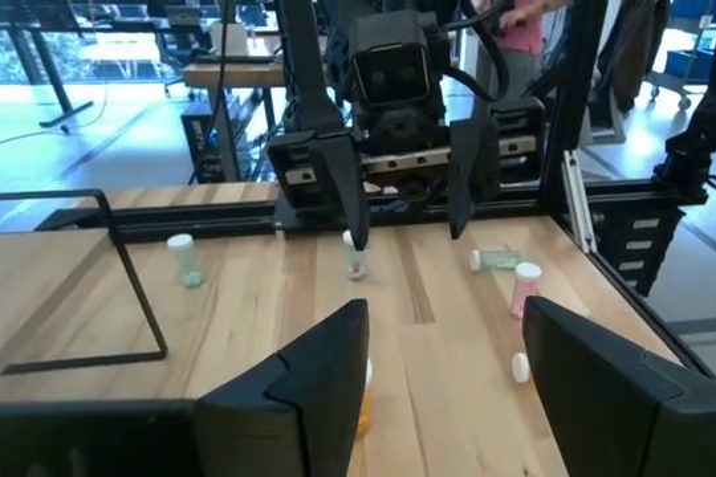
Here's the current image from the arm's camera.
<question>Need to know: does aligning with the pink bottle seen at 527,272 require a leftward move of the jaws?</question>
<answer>No.</answer>
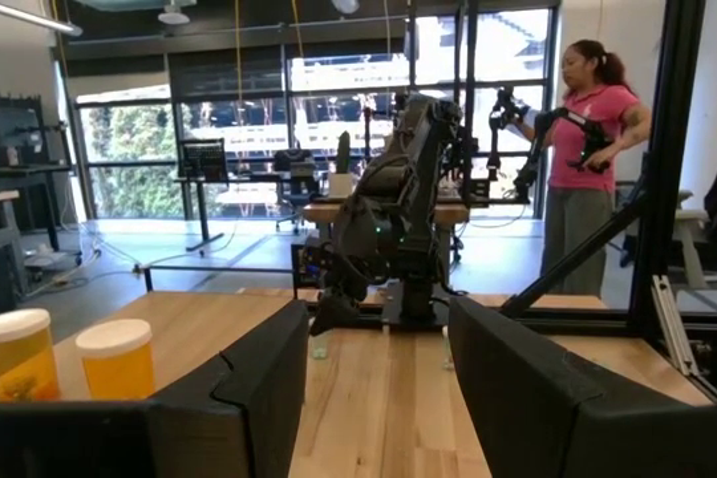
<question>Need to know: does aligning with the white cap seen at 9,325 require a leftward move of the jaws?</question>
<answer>Yes.</answer>
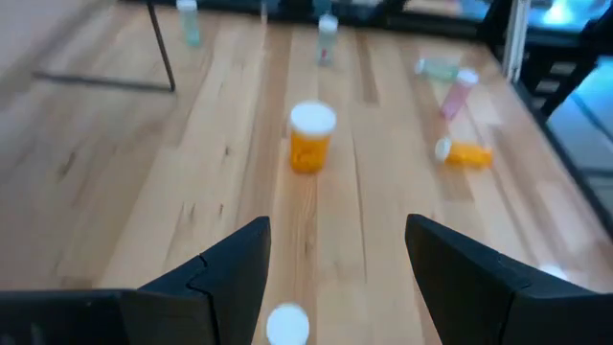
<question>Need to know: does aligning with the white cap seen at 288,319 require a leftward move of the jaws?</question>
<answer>Yes.</answer>
